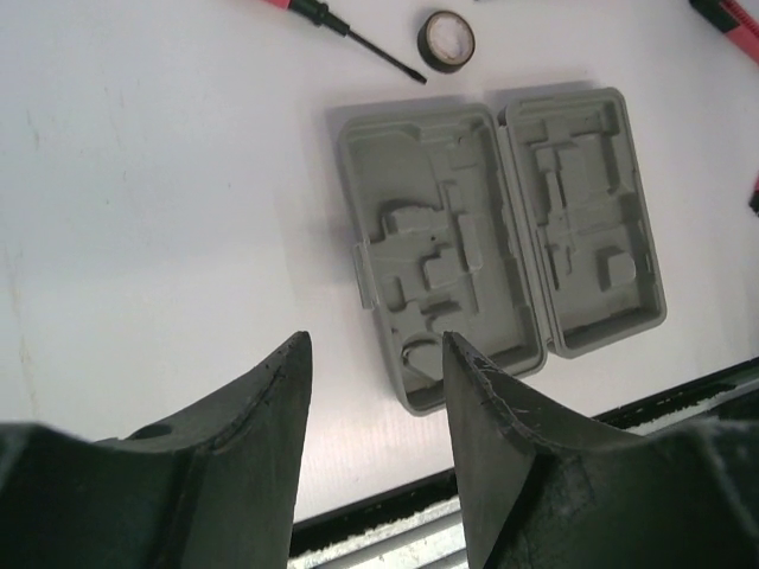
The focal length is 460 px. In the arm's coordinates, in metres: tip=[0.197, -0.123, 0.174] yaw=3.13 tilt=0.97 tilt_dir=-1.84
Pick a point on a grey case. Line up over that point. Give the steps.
Grey case: pixel (506, 237)
Where the gripper would land: (293, 324)
Error right in the picture ≈ 0.154 m
Error up in the picture ≈ 0.062 m
Picture right, in the arm's axes = (cos(yaw), sin(yaw)) = (cos(3.13), sin(3.13)) = (-1.000, 0.012)
Picture up, in the arm's axes = (-sin(yaw), cos(yaw)) = (-0.012, -1.000)
Move = error right · picture right + error up · picture up = 0.154 · (-1.000, 0.012) + 0.062 · (-0.012, -1.000) = (-0.155, -0.060) m
Target = tip + move = (0.197, -0.123) + (-0.155, -0.060) = (0.042, -0.183) m
Distance to move = √((-0.155)² + (-0.060)²) = 0.166 m
Lined up before moving (within 0.02 m)? 0.166 ≥ 0.02, so no
